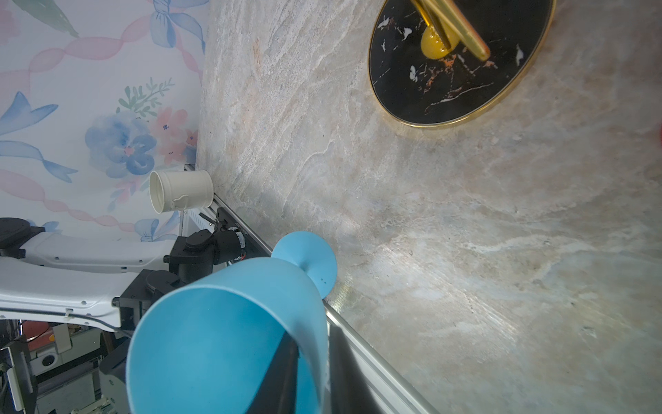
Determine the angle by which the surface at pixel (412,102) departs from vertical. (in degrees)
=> 89°
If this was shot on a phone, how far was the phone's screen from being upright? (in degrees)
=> 53°
